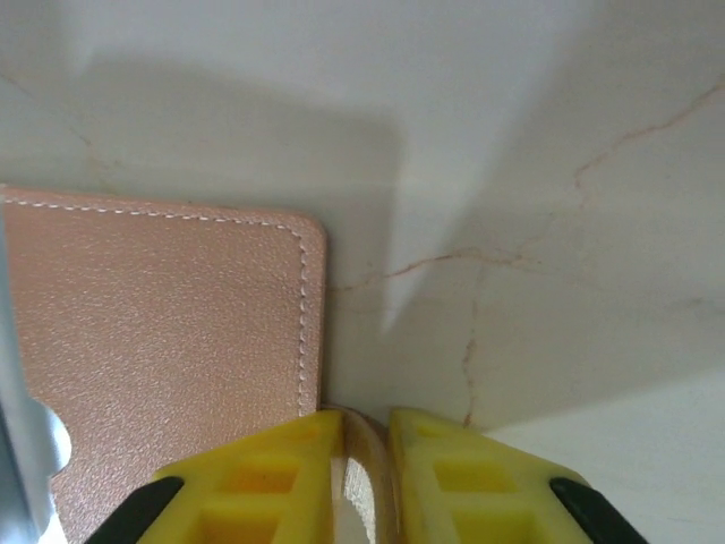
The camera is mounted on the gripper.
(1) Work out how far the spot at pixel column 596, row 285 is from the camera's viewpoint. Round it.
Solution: Its depth is about 0.07 metres.
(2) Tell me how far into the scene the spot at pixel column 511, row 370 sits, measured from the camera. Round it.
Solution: 0.08 metres, roughly.
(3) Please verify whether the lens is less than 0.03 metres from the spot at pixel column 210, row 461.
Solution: no
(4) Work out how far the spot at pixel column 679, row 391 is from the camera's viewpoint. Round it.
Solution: Roughly 0.08 metres.
